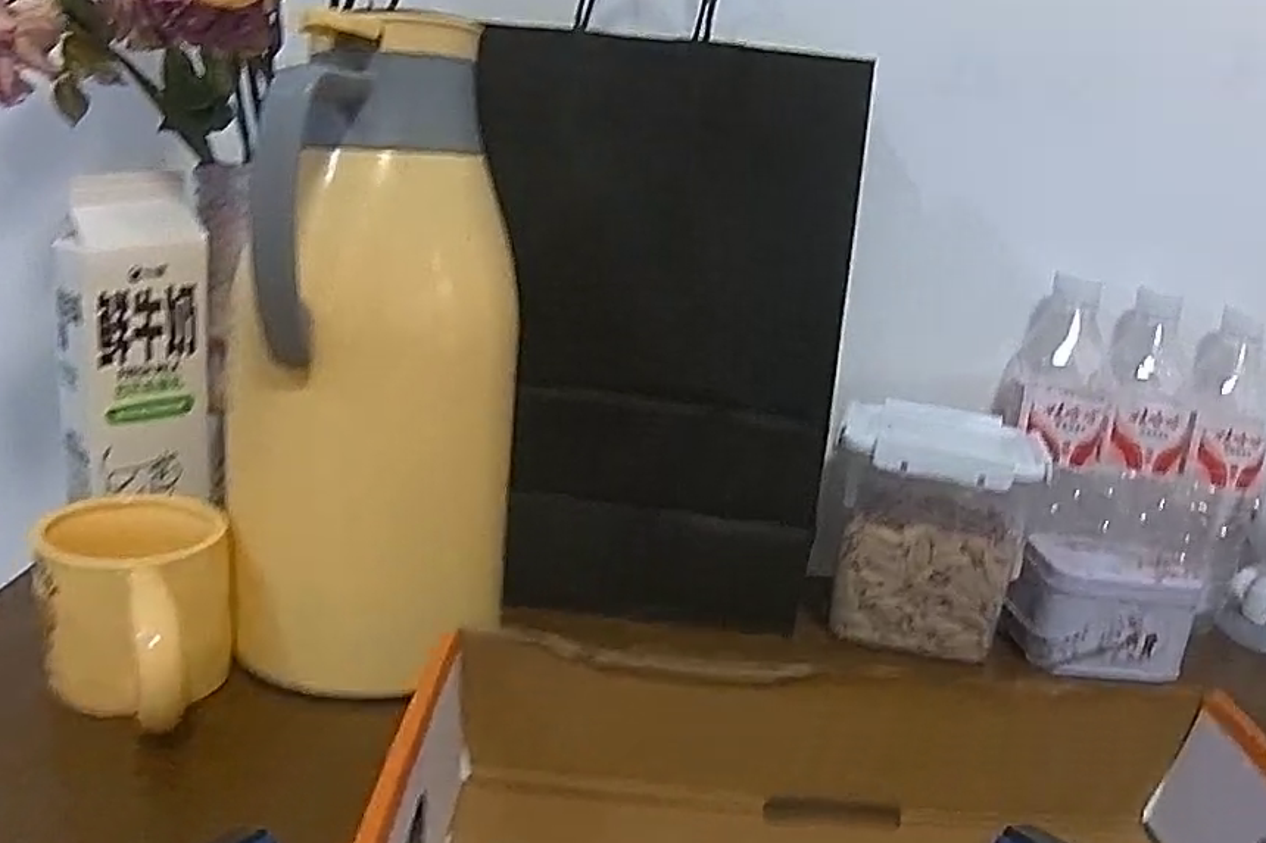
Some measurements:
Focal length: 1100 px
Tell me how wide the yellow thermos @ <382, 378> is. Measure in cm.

The true width of the yellow thermos @ <382, 378> is 13.2 cm.

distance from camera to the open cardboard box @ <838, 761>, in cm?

The open cardboard box @ <838, 761> lies at roughly 43.8 cm from the camera.

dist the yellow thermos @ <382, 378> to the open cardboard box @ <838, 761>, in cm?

A string stretched from the yellow thermos @ <382, 378> to the open cardboard box @ <838, 761> would measure 24.8 cm.

